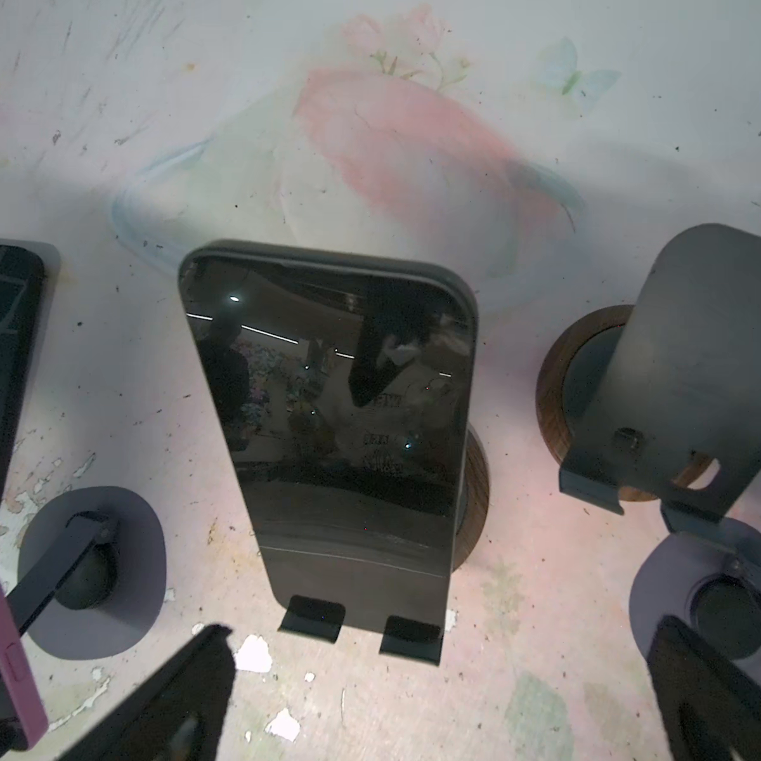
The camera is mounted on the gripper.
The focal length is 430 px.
- lateral gap from the gripper to the wood-footed stand located at x=477, y=501 (centimetres): 2.4 to the right
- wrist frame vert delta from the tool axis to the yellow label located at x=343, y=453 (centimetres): No yellow label visible.
- dark phone visible: Yep.
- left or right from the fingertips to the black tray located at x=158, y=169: Black tray not visible.
